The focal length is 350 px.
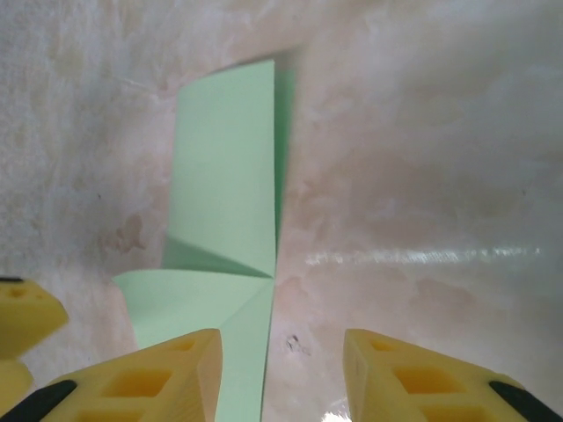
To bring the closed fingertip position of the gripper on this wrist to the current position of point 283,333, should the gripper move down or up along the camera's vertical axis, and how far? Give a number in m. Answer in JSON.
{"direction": "down", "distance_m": 0.020}

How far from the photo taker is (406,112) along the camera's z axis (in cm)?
12.9

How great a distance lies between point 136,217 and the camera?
0.250 meters

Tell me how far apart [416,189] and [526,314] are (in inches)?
2.03

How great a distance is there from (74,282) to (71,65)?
214mm

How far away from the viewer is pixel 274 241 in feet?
0.547

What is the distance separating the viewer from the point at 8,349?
0.181m

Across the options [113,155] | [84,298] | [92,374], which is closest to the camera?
[92,374]

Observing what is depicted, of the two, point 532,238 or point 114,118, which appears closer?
point 532,238

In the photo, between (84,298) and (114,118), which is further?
(84,298)

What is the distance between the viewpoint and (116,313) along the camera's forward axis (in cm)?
26.4

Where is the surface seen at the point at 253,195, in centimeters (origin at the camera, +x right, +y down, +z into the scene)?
(-1.4, -1.0, 17.7)

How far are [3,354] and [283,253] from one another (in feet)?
0.522

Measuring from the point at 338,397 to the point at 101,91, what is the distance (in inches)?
11.72

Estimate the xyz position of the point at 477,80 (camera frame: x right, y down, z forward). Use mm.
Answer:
(65, -45, 115)

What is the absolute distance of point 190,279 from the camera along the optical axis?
0.681 feet

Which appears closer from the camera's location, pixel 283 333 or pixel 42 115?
pixel 283 333

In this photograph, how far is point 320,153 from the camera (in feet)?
0.500

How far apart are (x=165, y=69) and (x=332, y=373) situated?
0.213 metres

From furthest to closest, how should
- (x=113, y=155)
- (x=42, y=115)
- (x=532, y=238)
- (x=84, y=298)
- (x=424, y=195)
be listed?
(x=42, y=115) > (x=84, y=298) > (x=113, y=155) > (x=424, y=195) > (x=532, y=238)

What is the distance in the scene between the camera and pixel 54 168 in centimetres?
36.0

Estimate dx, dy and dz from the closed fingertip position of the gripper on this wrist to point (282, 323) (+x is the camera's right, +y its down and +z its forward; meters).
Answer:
(0.000, 0.016, 0.069)

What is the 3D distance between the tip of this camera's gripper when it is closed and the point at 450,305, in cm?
6.2

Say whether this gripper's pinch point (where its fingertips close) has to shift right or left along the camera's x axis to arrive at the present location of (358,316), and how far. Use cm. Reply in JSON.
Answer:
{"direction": "right", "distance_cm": 3.0}

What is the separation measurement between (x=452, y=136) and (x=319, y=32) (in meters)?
0.078

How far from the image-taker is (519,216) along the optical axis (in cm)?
10.6

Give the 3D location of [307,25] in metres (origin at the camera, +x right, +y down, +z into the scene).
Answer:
(0.012, -0.088, 0.159)
